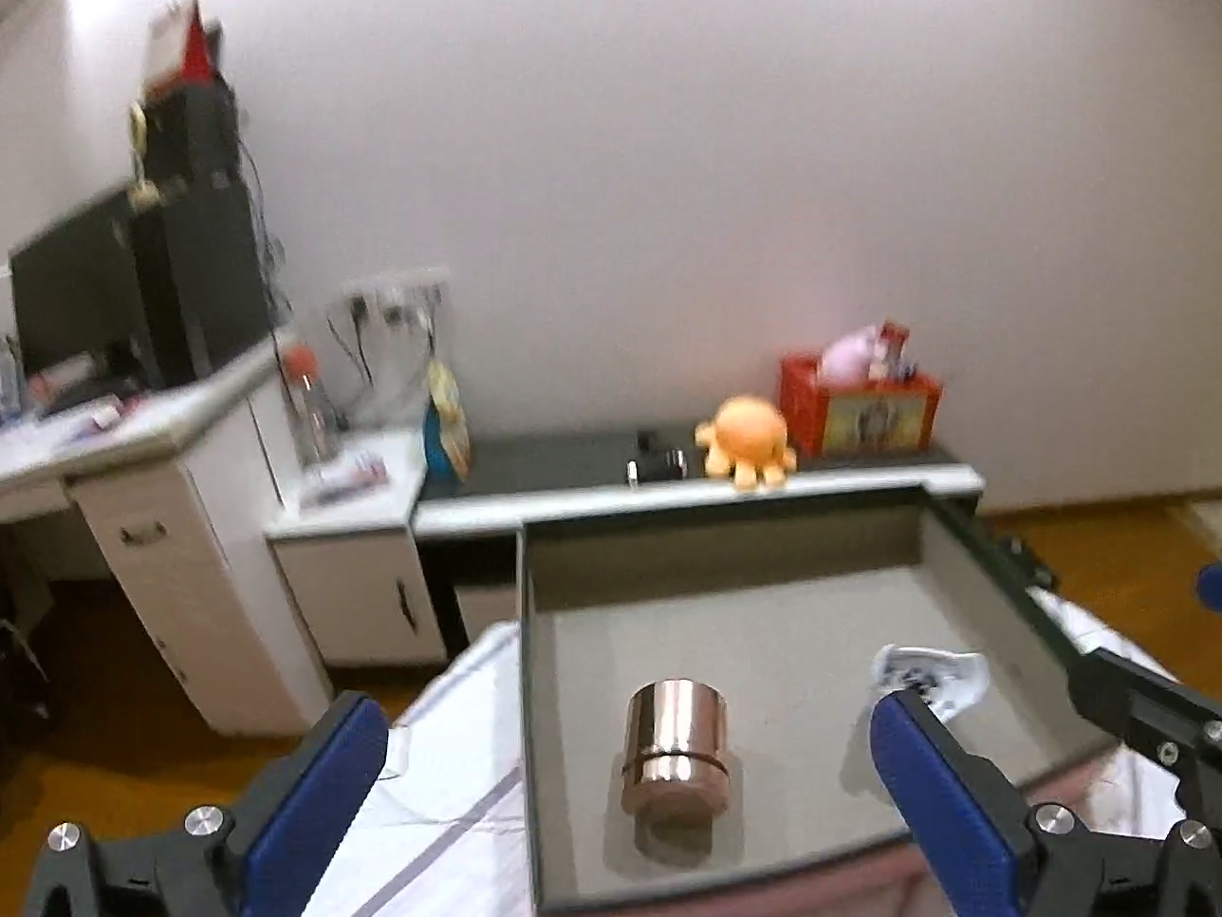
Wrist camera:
The breadth of the rose-gold cylinder is about 1.5 in.
